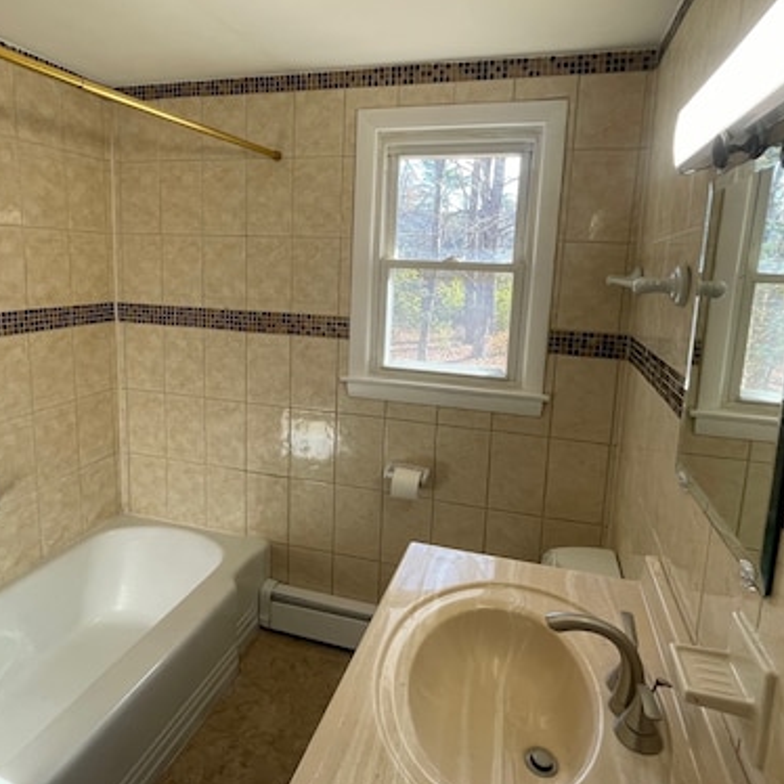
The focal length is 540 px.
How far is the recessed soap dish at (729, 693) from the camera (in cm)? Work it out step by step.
Opposite edges: (691, 645), (759, 768)
True size: about 19.4 cm
Apparent size = sqrt((759 - 691)^2 + (768 - 645)^2) = 141 px
Distance = focal length * true size / apparent size = 540 * 19.4 / 141 = 74.3 cm
